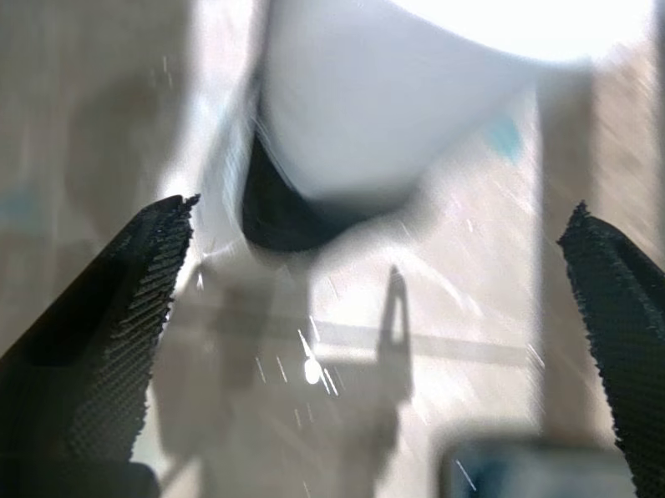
A straight line from the surface at (66, 88) to the surface at (322, 345) would be 18.0 cm long.
The surface at (571, 316) and the surface at (164, 110) are 24.4 cm apart.
The distance between the camera and the surface at (571, 316) comes out to 29.6 cm.
A straight line from the surface at (504, 186) to the surface at (231, 390) would be 17.8 cm long.
Along the camera's viewing axis, the surface at (18, 321) is 24.5 cm out.
In camera coordinates, the surface at (231, 390) has a depth of 25.8 cm.
From the viewpoint of this photo, the surface at (164, 110) is 27.4 cm away.
Seen from the camera, the surface at (66, 88) lies at a depth of 26.3 cm.
